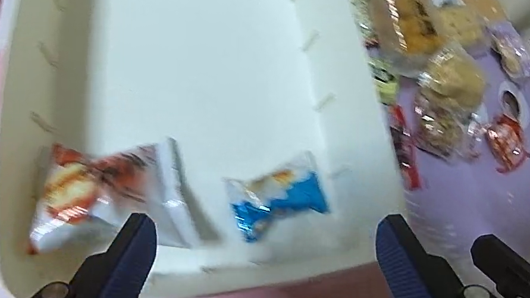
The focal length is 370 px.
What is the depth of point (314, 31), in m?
0.314
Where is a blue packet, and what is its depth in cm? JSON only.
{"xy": [285, 191], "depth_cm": 26.8}
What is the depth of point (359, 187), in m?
0.262
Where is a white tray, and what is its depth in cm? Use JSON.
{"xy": [193, 16], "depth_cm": 32.6}
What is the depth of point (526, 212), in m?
0.353
